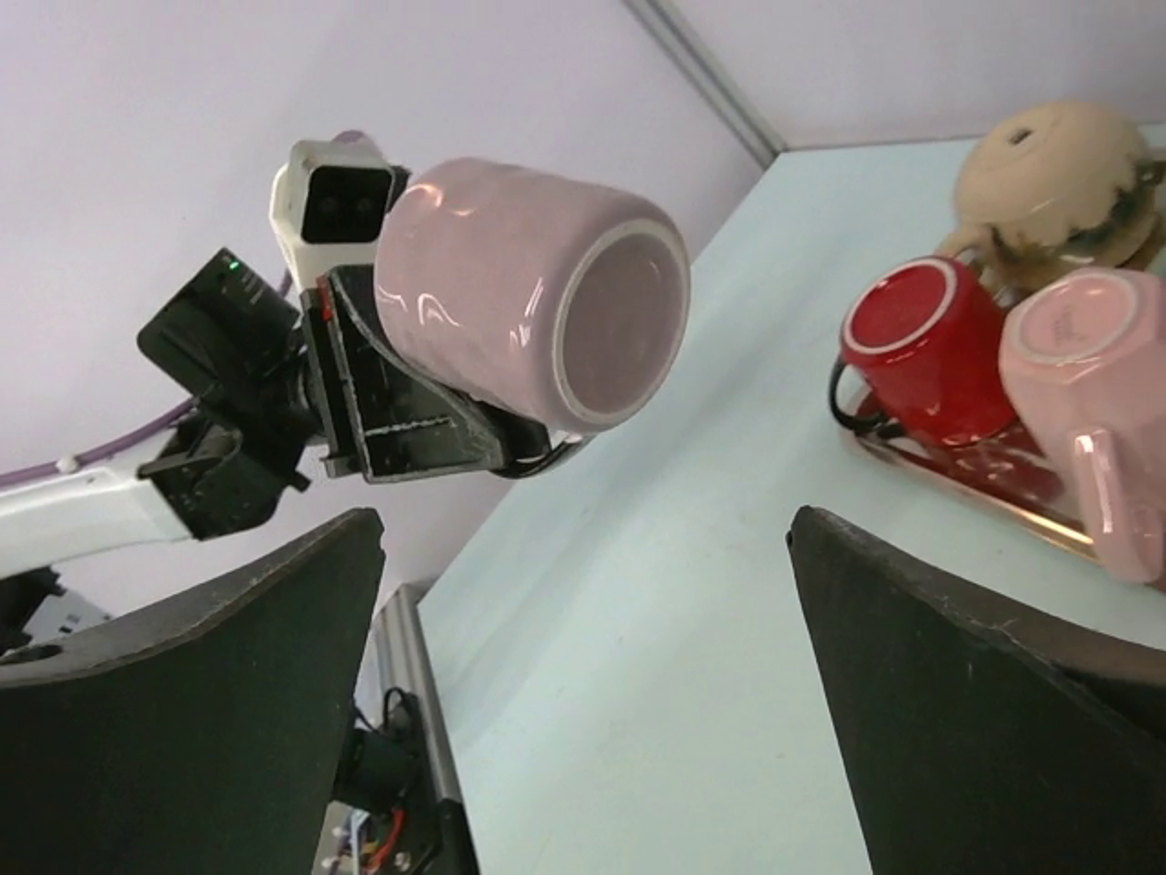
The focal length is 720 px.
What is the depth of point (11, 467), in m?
0.753
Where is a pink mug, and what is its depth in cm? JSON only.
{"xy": [1083, 350], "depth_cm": 28.1}
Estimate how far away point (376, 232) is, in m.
0.350
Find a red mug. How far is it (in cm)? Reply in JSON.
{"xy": [924, 329], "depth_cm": 38.8}
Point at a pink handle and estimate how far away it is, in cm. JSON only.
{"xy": [1123, 527], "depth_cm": 28.8}
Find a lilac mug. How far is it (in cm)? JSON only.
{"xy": [532, 290], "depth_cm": 21.6}
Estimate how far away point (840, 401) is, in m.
0.527
